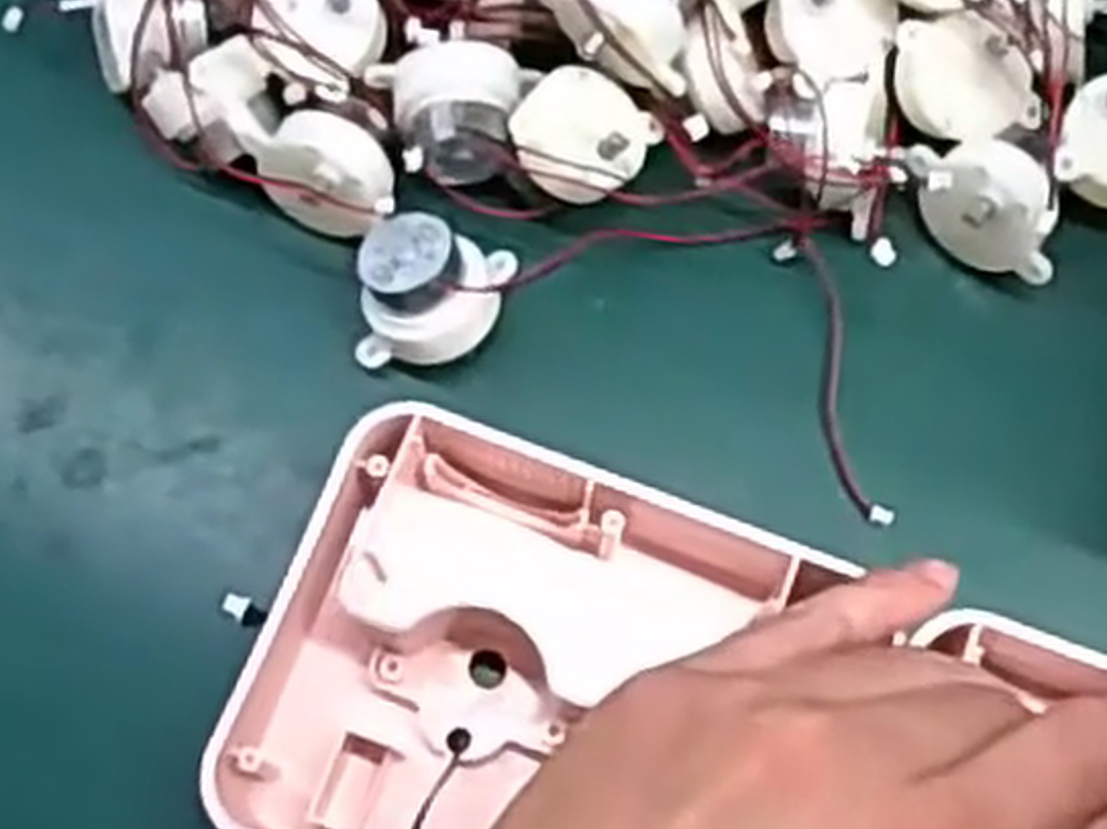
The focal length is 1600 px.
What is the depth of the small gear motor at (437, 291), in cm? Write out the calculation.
Opposite edges: (355, 275), (517, 275)
Actual span ≈ 3.9 cm
Span in the image = 517 - 355 = 162 px
Distance = focal length · actual span / span in the image = 1600 · 3.9 / 162 = 38.5 cm
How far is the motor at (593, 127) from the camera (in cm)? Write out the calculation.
Opposite edges: (530, 87), (631, 184)
Actual span ≈ 3.5 cm
Span in the image = √((631 - 530)² + (184 - 87)²) = 140 px
Distance = focal length · actual span / span in the image = 1600 · 3.5 / 140 = 40.0 cm
